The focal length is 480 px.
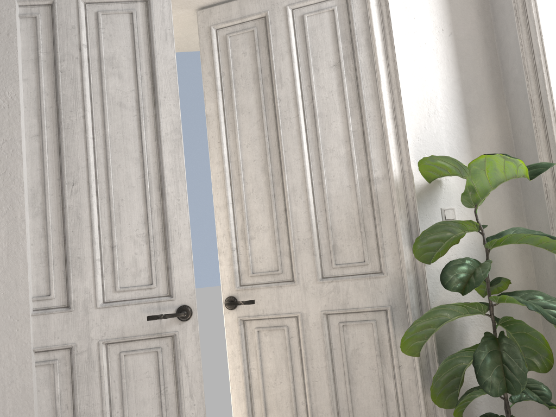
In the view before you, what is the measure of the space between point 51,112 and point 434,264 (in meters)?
2.14

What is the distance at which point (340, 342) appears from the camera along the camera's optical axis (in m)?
2.61

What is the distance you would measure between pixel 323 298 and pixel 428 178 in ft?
2.78

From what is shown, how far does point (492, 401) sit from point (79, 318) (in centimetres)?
212

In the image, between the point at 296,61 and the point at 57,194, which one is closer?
the point at 57,194

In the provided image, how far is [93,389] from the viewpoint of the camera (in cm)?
231

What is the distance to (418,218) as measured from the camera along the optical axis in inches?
98.4

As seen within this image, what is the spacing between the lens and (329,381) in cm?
259

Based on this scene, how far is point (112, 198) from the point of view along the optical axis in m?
2.44

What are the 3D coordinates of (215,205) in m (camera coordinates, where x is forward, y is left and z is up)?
(2.87, 0.37, 0.04)

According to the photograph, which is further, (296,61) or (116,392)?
(296,61)

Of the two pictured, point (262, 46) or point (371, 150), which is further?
point (262, 46)

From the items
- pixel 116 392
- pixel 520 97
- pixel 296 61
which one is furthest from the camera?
pixel 296 61

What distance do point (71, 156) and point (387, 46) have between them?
177cm

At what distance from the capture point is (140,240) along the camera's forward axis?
2441 millimetres

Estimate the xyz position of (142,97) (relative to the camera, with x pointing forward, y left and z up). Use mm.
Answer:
(2530, 712, 605)

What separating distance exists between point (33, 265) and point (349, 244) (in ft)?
5.32

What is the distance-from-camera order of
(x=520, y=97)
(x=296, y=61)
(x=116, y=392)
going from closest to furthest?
1. (x=116, y=392)
2. (x=520, y=97)
3. (x=296, y=61)

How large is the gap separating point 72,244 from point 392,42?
6.50ft

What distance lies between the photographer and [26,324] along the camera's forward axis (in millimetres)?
2301

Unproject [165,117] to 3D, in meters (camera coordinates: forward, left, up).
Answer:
(2.51, 0.58, 0.50)

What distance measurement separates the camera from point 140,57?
101 inches

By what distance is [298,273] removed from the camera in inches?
106
